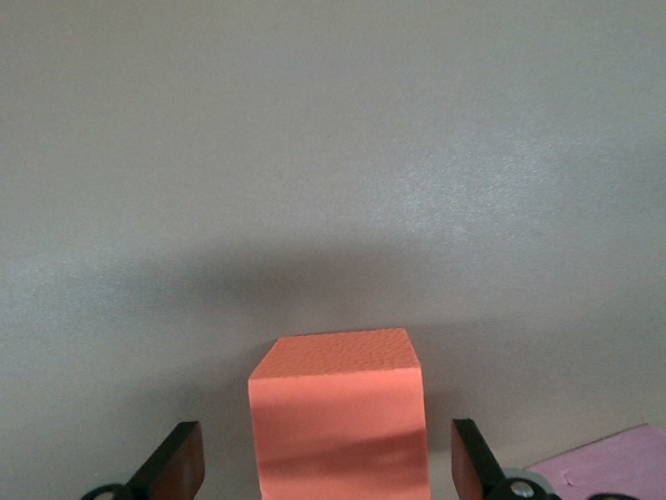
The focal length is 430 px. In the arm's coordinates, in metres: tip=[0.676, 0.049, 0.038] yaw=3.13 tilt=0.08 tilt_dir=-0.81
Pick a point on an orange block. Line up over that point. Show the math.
Orange block: pixel (337, 430)
Going straight down, the gripper lands at: (327, 426)
Gap right in the picture: about 0.006 m
Gap up in the picture: about 0.006 m
Picture right, in the arm's axes = (cos(yaw), sin(yaw)) = (cos(3.13), sin(3.13)) = (-1.000, 0.012)
Picture up, in the arm's axes = (-sin(yaw), cos(yaw)) = (-0.012, -1.000)
Move = gap right * picture right + gap up * picture up = 0.006 * (-1.000, 0.012) + 0.006 * (-0.012, -1.000) = (-0.006, -0.006) m
Goal = tip + move = (0.676, 0.049) + (-0.006, -0.006) = (0.670, 0.043) m
Length of the move = sqrt((-0.006)^2 + (-0.006)^2) = 0.008 m
Already lined up (within 0.02 m)? 0.008 < 0.02, so yes
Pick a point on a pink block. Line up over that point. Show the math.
Pink block: pixel (621, 474)
Going straight down, the gripper lands at: (327, 426)
Gap right in the picture: about 0.120 m
Gap up in the picture: about -0.028 m
Picture right, in the arm's axes = (cos(yaw), sin(yaw)) = (cos(3.13), sin(3.13)) = (-1.000, 0.012)
Picture up, in the arm's axes = (-sin(yaw), cos(yaw)) = (-0.012, -1.000)
Move = gap right * picture right + gap up * picture up = 0.120 * (-1.000, 0.012) + (-0.028) * (-0.012, -1.000) = (-0.120, 0.029) m
Goal = tip + move = (0.676, 0.049) + (-0.120, 0.029) = (0.556, 0.078) m
Length of the move = sqrt((-0.120)^2 + 0.029^2) = 0.123 m
Already lined up (within 0.02 m)? 0.123 >= 0.02, so no
